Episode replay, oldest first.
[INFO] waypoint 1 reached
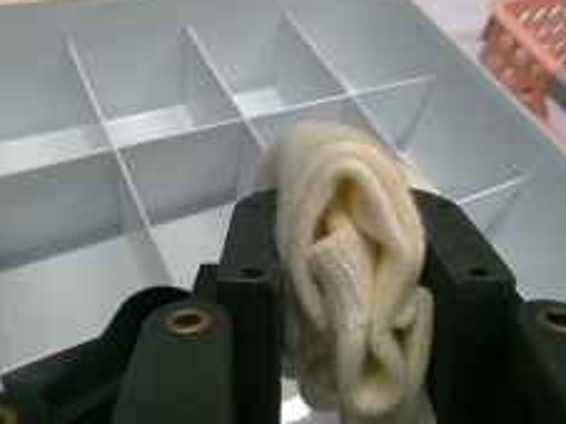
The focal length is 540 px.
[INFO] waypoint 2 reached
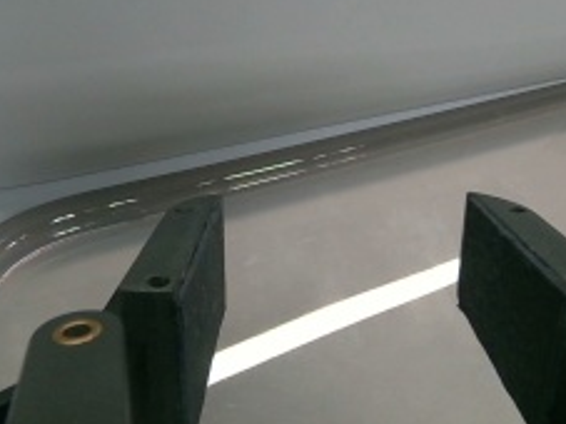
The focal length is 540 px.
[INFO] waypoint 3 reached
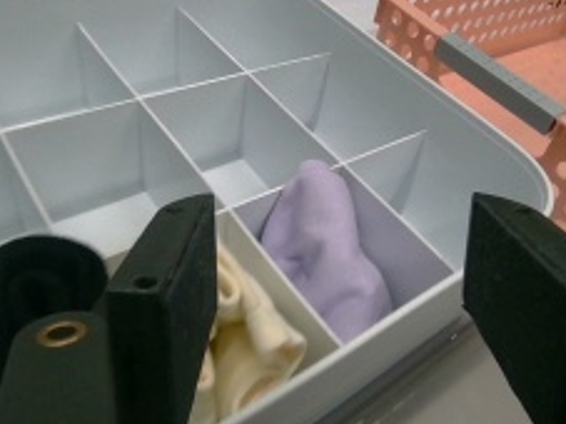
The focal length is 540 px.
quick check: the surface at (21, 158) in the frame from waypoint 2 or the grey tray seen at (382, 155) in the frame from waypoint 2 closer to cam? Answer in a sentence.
The surface at (21, 158) in the frame from waypoint 2 and the grey tray seen at (382, 155) in the frame from waypoint 2 differ in depth, and the closer of them is the surface at (21, 158) in the frame from waypoint 2.
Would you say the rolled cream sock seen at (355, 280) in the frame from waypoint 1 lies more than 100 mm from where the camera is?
no
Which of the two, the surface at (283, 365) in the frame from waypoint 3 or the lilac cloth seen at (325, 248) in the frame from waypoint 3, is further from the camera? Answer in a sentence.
Between the surface at (283, 365) in the frame from waypoint 3 and the lilac cloth seen at (325, 248) in the frame from waypoint 3, the more distant from the lens is the lilac cloth seen at (325, 248) in the frame from waypoint 3.
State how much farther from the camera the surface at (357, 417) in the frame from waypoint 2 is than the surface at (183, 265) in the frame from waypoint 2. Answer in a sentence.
With the surface at (183, 265) in the frame from waypoint 2 set to zero depth, the surface at (357, 417) in the frame from waypoint 2 sits at 52 mm.
